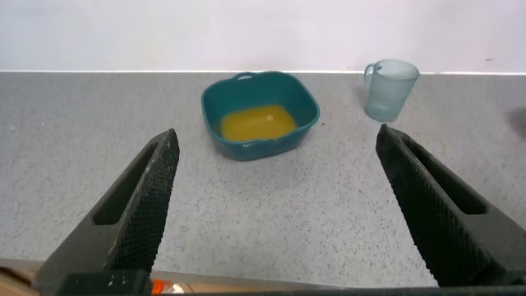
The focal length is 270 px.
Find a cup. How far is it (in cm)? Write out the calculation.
Pixel: (384, 89)
Endpoints: (369, 116), (398, 60)
Apparent size = √((398 - 369)² + (116 - 60)²) = 63 px
Real size ≈ 12.7 cm
Distance from the camera = focal length · real size / apparent size = 270 · 12.7 / 63 = 54.4 cm
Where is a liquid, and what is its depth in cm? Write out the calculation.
Pixel: (264, 122)
Endpoints: (221, 129), (292, 118)
Apparent size = √((292 - 221)² + (129 - 118)²) = 72 px
Real size ≈ 15.9 cm
Distance from the camera = focal length · real size / apparent size = 270 · 15.9 / 72 = 59.6 cm
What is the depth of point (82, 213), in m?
0.45
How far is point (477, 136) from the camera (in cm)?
53.2
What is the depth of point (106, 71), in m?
0.81
